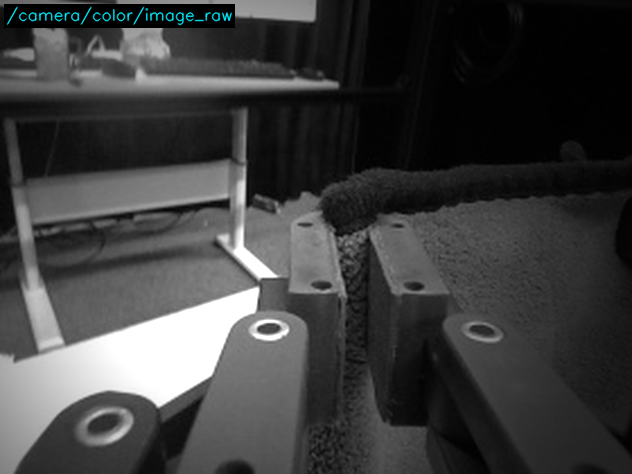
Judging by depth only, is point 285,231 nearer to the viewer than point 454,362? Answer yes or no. No.
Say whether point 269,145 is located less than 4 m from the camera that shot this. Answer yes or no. Yes.
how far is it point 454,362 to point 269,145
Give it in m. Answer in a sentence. The 3D distance between point 454,362 and point 269,145 comes to 2.33 m.
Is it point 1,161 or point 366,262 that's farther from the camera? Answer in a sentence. Between point 1,161 and point 366,262, the one lying at greater depth is point 1,161.
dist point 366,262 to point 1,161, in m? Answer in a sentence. The Euclidean distance from point 366,262 to point 1,161 measures 1.94 m.
